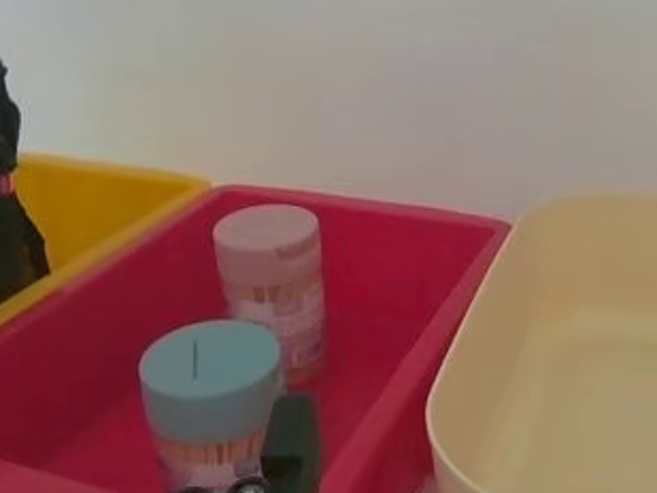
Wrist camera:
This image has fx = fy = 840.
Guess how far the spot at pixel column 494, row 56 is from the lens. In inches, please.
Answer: About 18.8in.
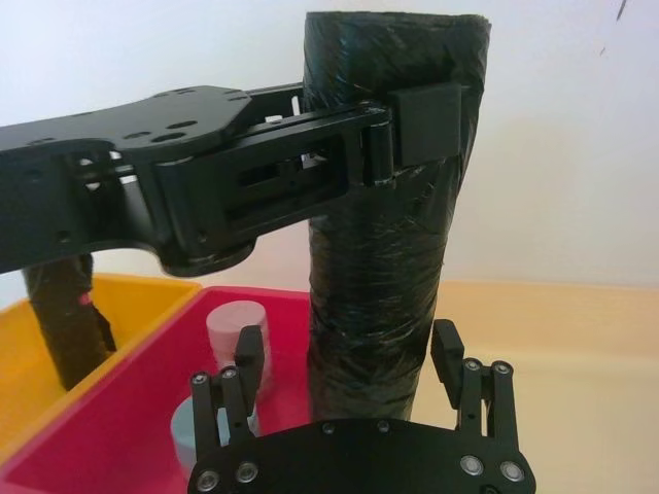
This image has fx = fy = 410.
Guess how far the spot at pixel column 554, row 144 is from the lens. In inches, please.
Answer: About 14.7in.
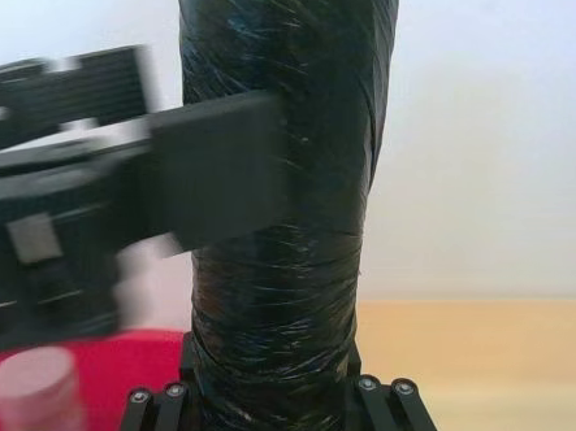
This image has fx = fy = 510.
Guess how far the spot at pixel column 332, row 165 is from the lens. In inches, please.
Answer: About 4.1in.
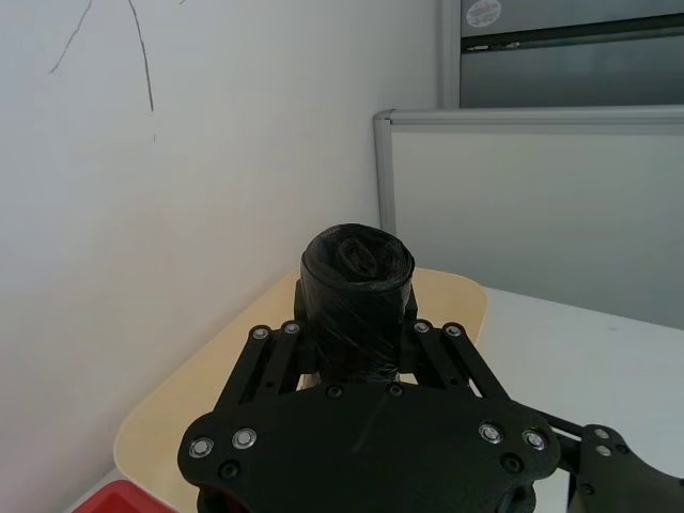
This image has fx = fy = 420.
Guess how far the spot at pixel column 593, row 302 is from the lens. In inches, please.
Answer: About 26.0in.
